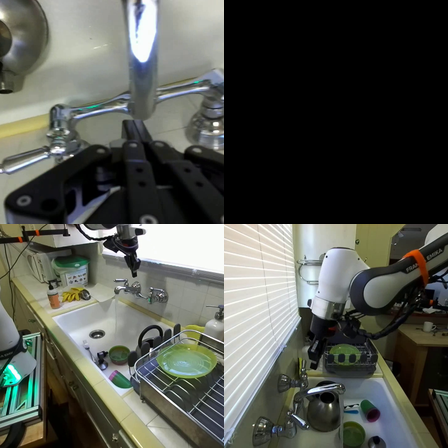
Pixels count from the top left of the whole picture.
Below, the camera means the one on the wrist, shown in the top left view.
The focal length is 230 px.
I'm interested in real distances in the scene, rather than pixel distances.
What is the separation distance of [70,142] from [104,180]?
14.7 cm

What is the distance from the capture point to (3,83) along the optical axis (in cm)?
42.5

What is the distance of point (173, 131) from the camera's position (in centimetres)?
37.8

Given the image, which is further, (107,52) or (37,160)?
(107,52)

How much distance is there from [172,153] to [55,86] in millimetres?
412

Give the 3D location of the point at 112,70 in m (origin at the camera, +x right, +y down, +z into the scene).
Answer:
(0.000, -0.090, 0.498)

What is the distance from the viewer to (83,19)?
1.712 feet

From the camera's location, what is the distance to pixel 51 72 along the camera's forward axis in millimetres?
544

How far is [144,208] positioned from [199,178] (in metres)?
0.033

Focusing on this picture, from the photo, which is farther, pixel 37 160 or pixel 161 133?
pixel 161 133

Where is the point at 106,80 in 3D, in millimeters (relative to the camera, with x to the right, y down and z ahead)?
(-12, -65, 478)

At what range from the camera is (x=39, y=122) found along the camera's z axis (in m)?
0.467

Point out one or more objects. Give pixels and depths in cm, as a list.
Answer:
- steel kettle (26,34): 43.5 cm

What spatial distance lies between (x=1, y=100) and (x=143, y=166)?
457 mm

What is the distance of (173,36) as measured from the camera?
528 mm

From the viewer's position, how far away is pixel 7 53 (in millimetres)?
412

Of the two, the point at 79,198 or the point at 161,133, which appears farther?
the point at 161,133

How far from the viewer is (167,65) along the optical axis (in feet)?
1.568
